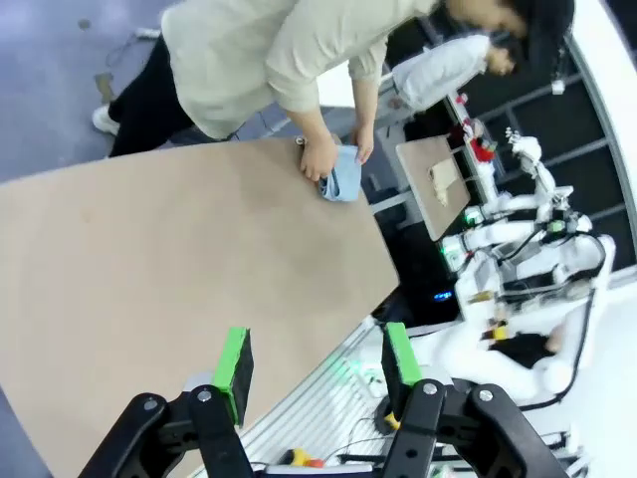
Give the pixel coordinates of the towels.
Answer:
[340,174]

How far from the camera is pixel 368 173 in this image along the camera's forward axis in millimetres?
3344

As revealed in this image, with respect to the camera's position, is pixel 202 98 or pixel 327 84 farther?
pixel 327 84

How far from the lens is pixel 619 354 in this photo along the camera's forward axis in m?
2.53

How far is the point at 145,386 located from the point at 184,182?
416 mm

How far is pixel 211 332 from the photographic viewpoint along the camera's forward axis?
0.67 meters

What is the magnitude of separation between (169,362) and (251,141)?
1.919 ft

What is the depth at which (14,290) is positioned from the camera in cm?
40.9

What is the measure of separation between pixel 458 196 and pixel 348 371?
196.0 cm

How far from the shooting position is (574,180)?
369.0cm

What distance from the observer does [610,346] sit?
2698 mm

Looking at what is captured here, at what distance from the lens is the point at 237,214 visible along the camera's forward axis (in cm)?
80.6

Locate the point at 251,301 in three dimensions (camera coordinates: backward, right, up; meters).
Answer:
(-0.769, -0.142, -0.117)

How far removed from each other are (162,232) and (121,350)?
237 mm

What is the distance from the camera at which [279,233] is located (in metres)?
0.89

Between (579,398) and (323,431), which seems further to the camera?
(579,398)

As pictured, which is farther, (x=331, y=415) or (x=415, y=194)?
(x=415, y=194)

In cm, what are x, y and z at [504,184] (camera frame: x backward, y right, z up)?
(-461.4, 266.4, 88.7)
